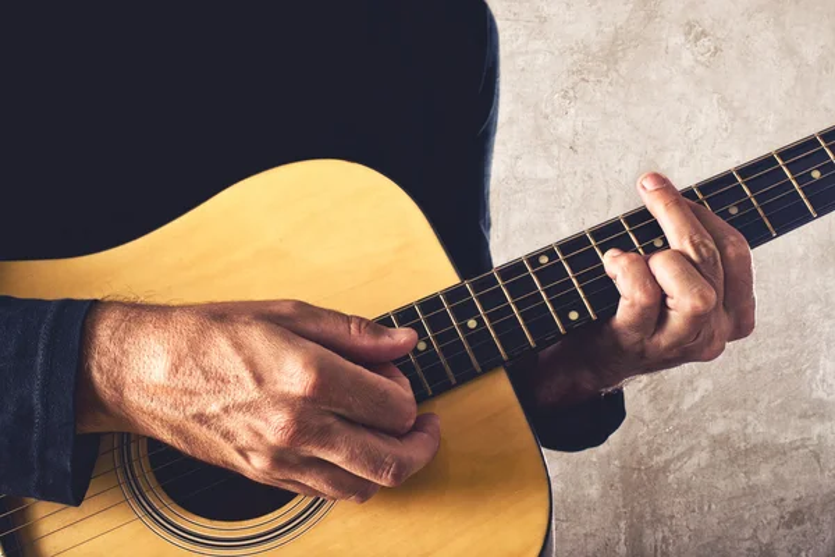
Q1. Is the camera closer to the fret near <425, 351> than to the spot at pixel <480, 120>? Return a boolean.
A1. true

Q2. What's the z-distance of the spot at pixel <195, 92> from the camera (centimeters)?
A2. about 67.8 centimeters

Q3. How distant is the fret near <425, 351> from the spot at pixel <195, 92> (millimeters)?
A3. about 261 millimeters

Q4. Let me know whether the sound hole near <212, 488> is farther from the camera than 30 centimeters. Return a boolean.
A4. true

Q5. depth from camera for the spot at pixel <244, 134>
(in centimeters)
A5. about 69.4 centimeters

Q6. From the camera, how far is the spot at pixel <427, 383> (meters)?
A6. about 0.567 meters

